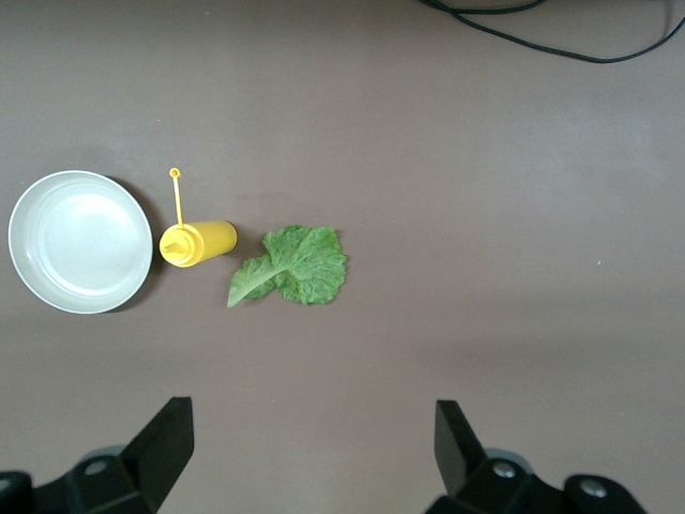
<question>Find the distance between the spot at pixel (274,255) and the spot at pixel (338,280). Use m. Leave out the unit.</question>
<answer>0.095</answer>
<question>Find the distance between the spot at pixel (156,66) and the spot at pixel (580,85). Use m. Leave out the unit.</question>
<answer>0.576</answer>
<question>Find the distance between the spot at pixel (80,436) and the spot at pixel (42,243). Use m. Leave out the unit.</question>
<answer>0.296</answer>
